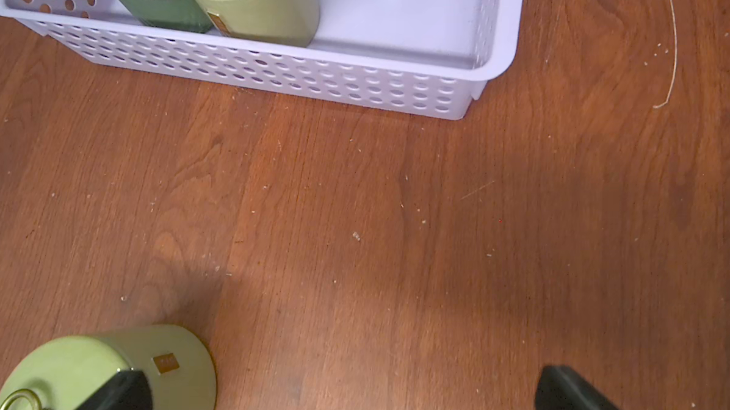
**Question:** With columns numbered from the left edge, is the column shift that would bring the yellow-green canister at (177, 395) to the centre negative or positive?
**Answer:** positive

**Question:** If the yellow-green canister at (177, 395) slid straight away from the gripper, which way would it move across this image, left or right?
**Answer:** left

